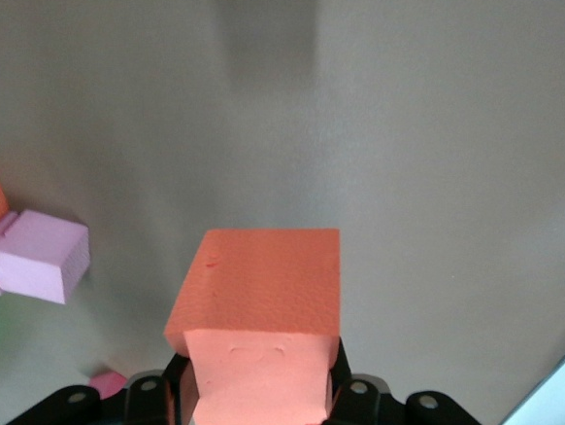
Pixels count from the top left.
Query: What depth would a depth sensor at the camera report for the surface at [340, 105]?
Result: Roughly 296 mm
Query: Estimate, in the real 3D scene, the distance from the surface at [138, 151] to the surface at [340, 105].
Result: Roughly 179 mm
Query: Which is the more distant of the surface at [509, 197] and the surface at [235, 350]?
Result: The surface at [509, 197]
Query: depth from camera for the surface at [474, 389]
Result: Roughly 541 mm
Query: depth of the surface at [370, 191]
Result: Roughly 342 mm
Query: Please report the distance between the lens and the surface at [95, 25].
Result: Roughly 273 mm
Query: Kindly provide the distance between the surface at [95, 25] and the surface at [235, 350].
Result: Roughly 261 mm
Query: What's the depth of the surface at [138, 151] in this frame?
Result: Roughly 335 mm
